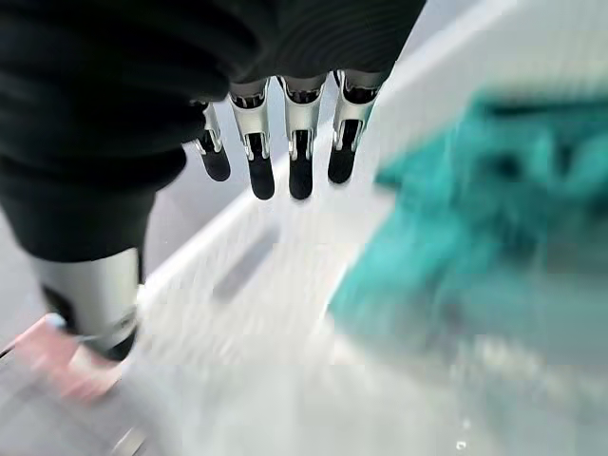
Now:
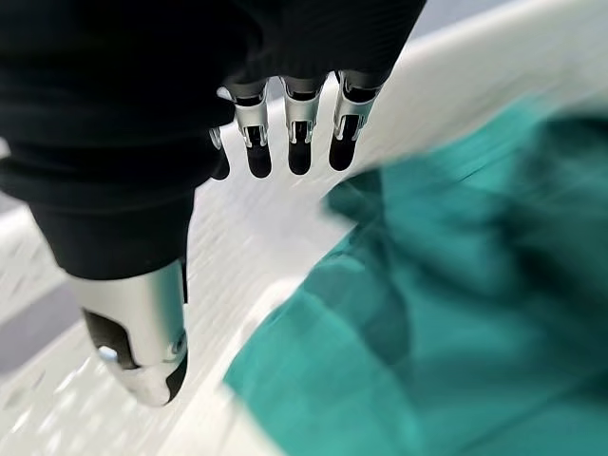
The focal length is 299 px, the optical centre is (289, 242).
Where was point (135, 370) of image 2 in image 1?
moved
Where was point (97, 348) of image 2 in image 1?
moved
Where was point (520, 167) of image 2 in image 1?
[474, 184]
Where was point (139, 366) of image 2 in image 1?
moved
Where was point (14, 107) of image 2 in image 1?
on the gripper
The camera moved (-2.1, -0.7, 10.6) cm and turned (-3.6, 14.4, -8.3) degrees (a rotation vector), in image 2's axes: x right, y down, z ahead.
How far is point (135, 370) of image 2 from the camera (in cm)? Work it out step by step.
Same point in image 1: it moved, so can't triangulate
Estimated depth ≈ 7.4 cm
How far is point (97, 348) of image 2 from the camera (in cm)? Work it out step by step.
Same point in image 1: it moved, so can't triangulate
Estimated depth ≈ 7.2 cm
